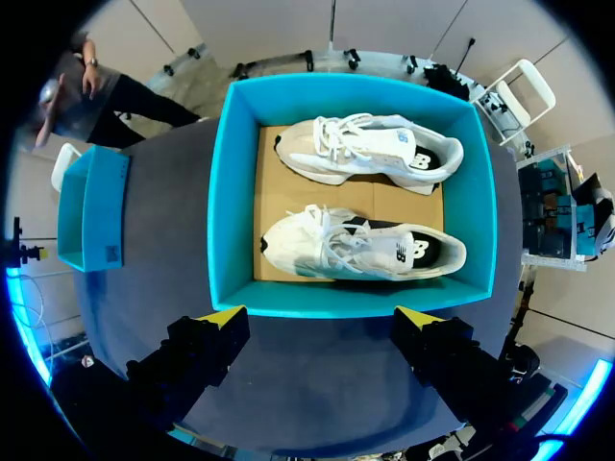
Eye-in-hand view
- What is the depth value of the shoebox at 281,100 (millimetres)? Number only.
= 254
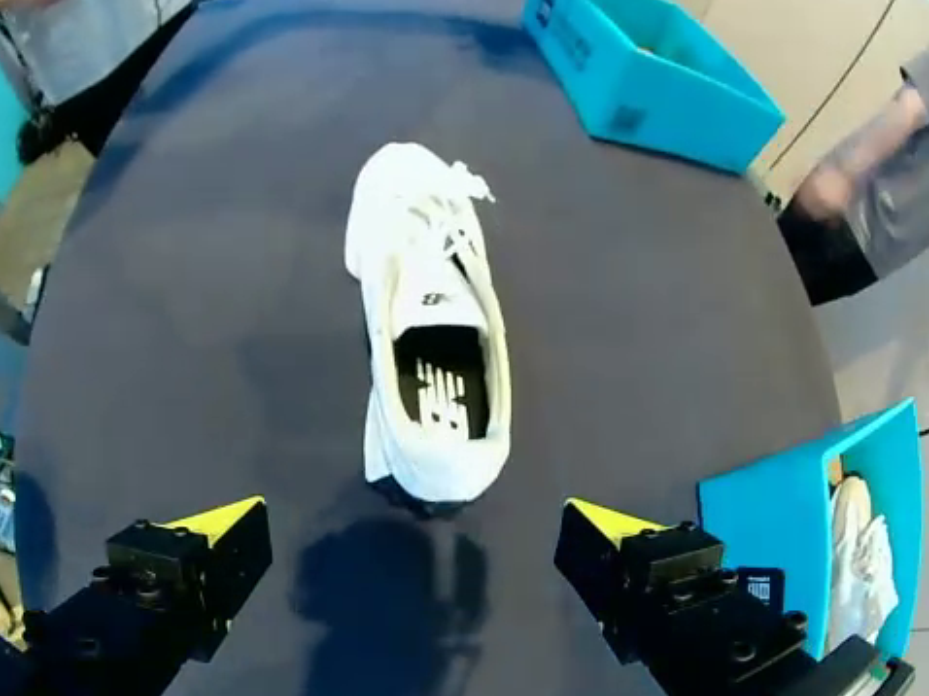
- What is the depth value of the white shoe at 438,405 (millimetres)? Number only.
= 263
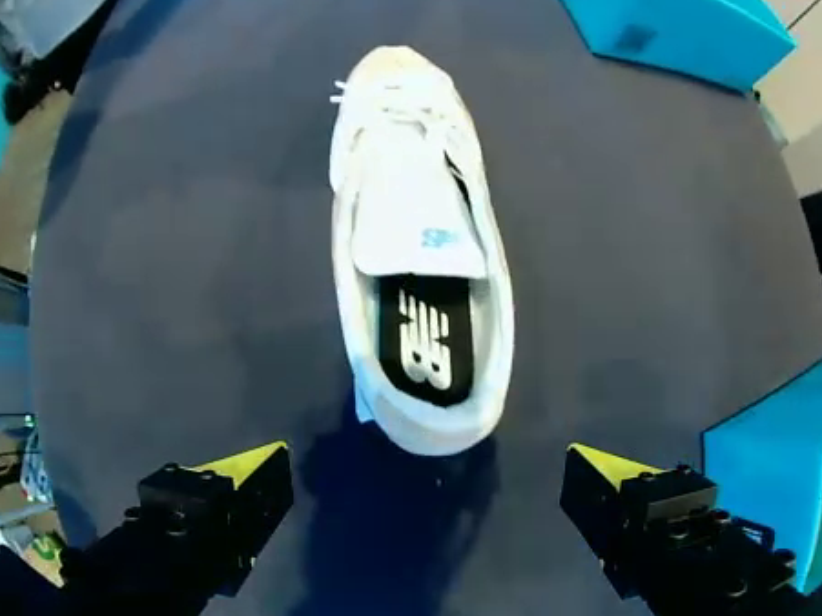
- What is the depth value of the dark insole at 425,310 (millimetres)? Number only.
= 230
